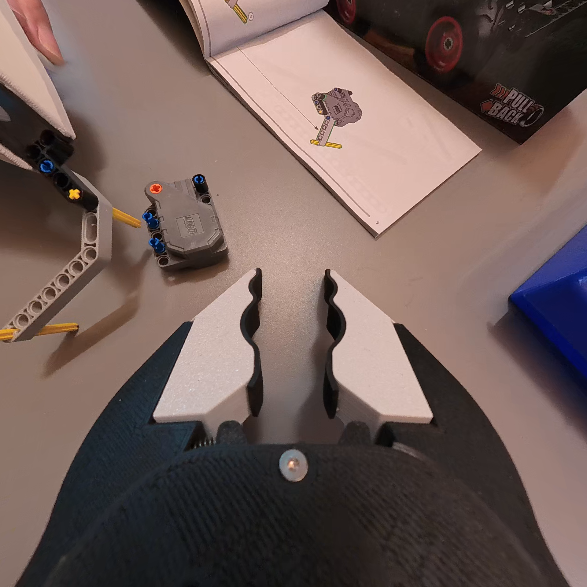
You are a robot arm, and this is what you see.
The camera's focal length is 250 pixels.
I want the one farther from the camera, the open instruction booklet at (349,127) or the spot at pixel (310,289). The open instruction booklet at (349,127) is more distant.
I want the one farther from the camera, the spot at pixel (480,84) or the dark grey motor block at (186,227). The spot at pixel (480,84) is more distant.
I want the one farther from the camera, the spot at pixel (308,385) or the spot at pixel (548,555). The spot at pixel (308,385) is more distant.
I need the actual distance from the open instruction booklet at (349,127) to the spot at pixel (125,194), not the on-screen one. About 17.2 cm apart.
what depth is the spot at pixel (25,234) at Close to 14.8 cm.
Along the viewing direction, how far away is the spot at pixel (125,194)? It's roughly 16.2 cm from the lens.
